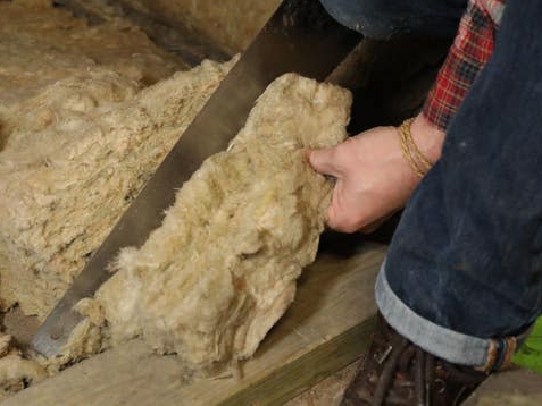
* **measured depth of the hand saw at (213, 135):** 1.298m
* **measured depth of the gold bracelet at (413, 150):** 1.161m
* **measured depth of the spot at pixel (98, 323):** 1.234m
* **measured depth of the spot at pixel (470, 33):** 1.108m
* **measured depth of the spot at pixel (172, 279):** 1.168m
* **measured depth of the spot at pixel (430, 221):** 1.075m
